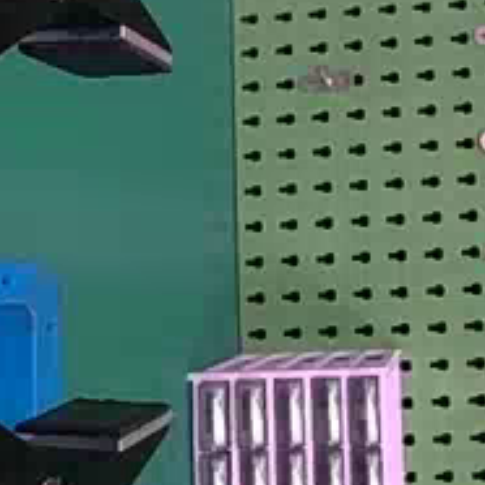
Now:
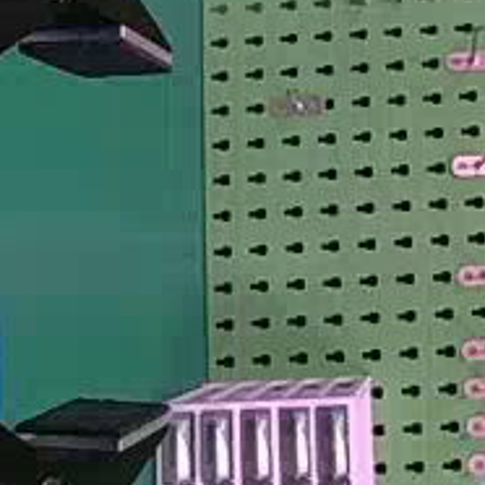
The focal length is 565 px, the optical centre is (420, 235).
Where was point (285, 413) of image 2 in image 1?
[317, 382]
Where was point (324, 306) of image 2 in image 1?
[354, 280]
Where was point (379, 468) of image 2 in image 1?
[408, 439]
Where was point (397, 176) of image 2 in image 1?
[426, 151]
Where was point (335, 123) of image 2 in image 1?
[363, 99]
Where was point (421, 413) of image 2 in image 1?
[449, 386]
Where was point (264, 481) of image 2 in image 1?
[297, 448]
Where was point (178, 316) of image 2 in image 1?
[212, 289]
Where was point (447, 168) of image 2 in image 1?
[476, 143]
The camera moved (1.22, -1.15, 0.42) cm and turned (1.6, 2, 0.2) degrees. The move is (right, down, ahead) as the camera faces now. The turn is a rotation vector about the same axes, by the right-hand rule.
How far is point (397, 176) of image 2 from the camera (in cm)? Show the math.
In image 1: (426, 151)
Lens distortion: small
Without the rotation = (426, 151) rotated by (-1.6, -2, -0.2) degrees = (406, 167)
Parallax in x = 406 − 397 = 9 px, too small to triangulate
Depth ≈ 79.4 cm
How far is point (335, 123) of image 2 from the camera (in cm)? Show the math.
In image 1: (363, 99)
Lens distortion: small
Without the rotation = (363, 99) rotated by (-1.6, -2, -0.2) degrees = (343, 115)
Parallax in x = 343 − 335 = 8 px, too small to triangulate
Depth ≈ 78.2 cm
